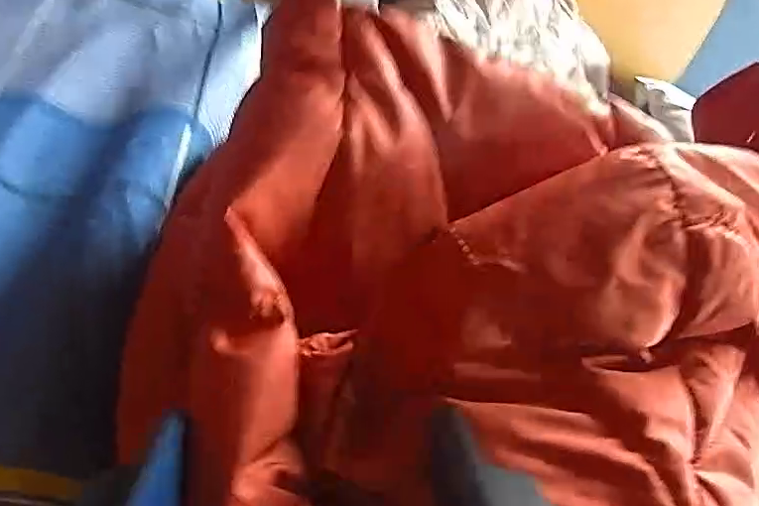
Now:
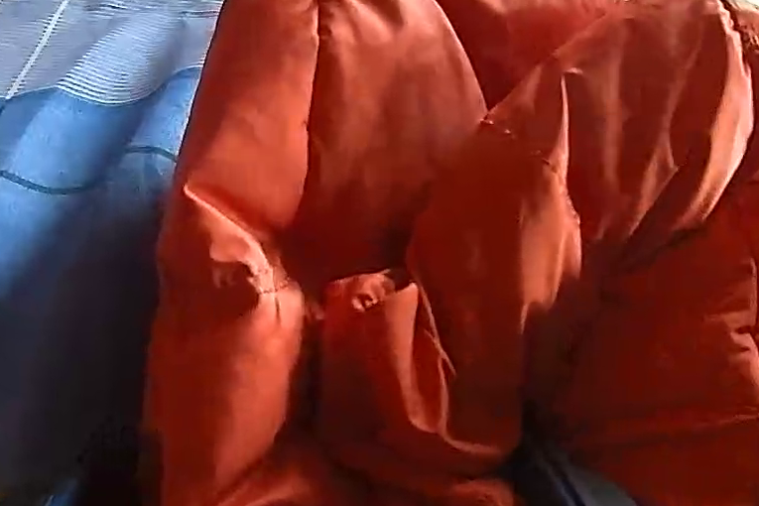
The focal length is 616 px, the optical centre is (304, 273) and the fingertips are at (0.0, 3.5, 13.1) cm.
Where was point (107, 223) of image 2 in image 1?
[86, 245]
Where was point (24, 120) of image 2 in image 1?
[8, 122]
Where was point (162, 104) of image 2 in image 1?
[138, 138]
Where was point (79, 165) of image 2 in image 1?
[59, 180]
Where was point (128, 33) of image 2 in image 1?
[107, 45]
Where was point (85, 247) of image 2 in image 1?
[67, 262]
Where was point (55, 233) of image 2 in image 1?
[36, 242]
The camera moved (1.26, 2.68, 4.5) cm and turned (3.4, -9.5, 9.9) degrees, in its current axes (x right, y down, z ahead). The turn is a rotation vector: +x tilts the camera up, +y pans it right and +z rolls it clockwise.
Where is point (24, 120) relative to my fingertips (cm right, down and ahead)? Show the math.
In image 1: (8, 122)
Lens distortion: too large to triangulate
Estimated depth: about 21.2 cm
Right of the camera: about -10.7 cm
Down from the camera: about -5.8 cm
From the fingertips = (right, down, depth) - fingertips = (-10.7, -5.8, 21.2) - (0.0, 3.5, 13.1) = (-10.7, -9.3, 8.1) cm
Between the fingers? no
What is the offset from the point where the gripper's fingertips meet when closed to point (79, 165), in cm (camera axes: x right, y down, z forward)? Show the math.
In image 1: (59, 180)
Lens distortion: large, but it has little effect on this depth
Corrected for the turn = (59, 180) rotated by (-3.4, 9.5, -9.9) degrees = (163, 253)
Parallax in y = 253 - 165 = 88 px
Pixels from centre = 253 - 273 = -20 px
Depth = (focal length * move down - pixels from centre * move ahead) / parallax = (616 * 2.68 - (-20) * 4.5) / 88 = (1650.88 - (-90)) / 88 = 1740.88 / 88 = 19.8 cm
Right of the camera: about -7.7 cm
Down from the camera: about -3.7 cm
From the fingertips = (right, down, depth) - fingertips = (-7.7, -3.7, 19.8) - (0.0, 3.5, 13.1) = (-7.7, -7.2, 6.7) cm
Between the fingers? no
